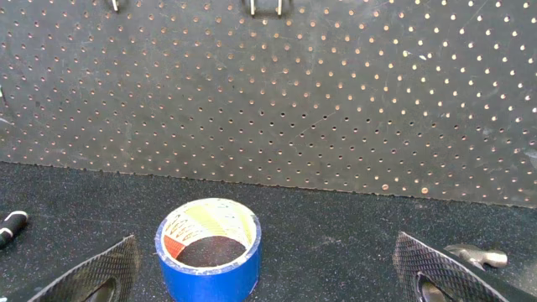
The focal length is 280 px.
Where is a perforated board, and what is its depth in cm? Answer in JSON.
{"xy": [362, 96], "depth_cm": 31.3}
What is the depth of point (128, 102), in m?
0.351
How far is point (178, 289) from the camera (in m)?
0.224
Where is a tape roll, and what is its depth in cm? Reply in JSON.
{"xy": [210, 218], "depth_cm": 27.7}
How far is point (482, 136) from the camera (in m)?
0.319
